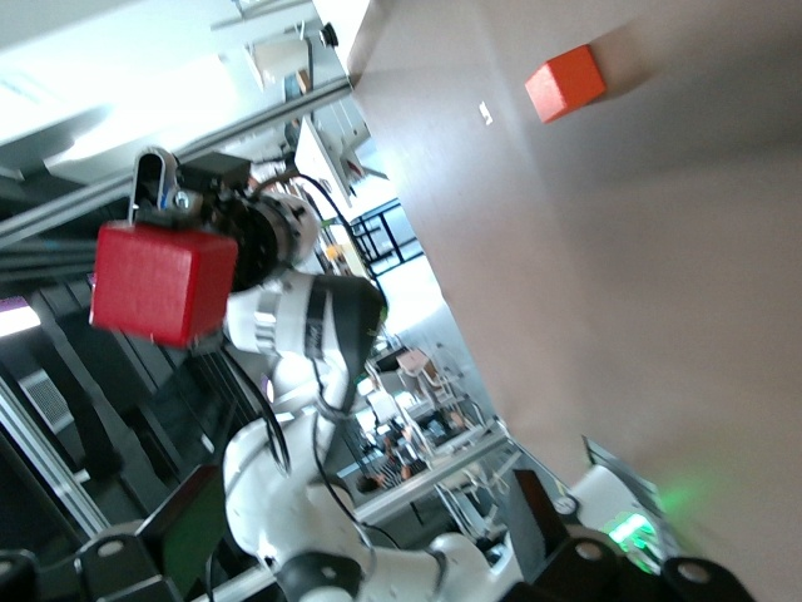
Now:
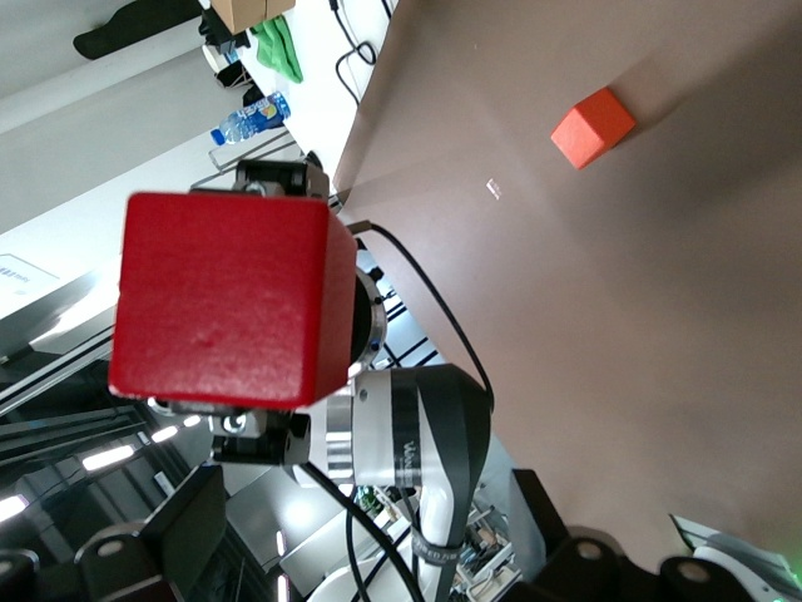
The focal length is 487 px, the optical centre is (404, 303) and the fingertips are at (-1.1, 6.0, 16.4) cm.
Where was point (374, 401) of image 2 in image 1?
[296, 295]
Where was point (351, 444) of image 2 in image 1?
[274, 324]
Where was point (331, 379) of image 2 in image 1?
[205, 324]
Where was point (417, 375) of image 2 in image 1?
[333, 282]
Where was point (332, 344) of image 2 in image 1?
[205, 309]
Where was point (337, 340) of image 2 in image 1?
[210, 305]
